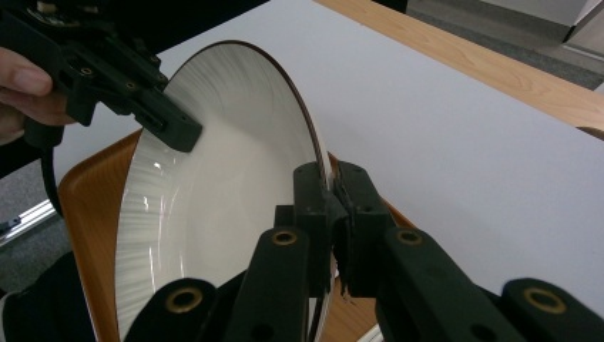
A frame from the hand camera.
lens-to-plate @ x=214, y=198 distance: 194 millimetres
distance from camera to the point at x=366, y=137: 361 millimetres
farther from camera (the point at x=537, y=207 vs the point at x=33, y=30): the point at x=537, y=207
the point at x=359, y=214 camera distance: 75 millimetres
